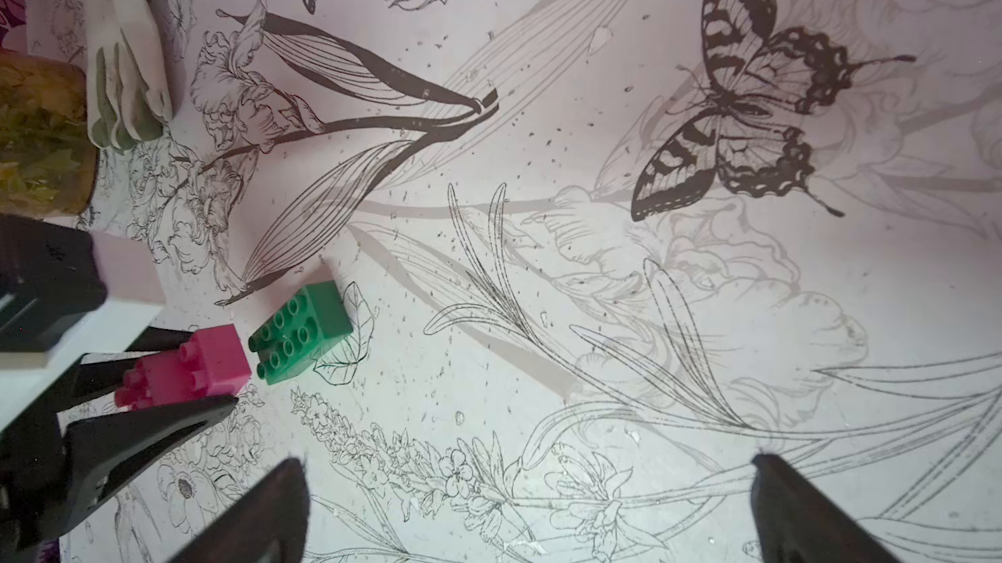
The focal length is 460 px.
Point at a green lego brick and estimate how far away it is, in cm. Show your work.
Pixel: (307, 325)
Opposite edges: (279, 309), (319, 357)
Apparent size = √((319 − 279)² + (357 − 309)²) = 62 px
Physical size ≈ 3.4 cm
Distance = focal length × physical size / apparent size = 460 × 3.4 / 62 = 25.2 cm
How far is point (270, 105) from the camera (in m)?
0.292
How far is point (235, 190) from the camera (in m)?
0.317
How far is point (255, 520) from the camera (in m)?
0.079
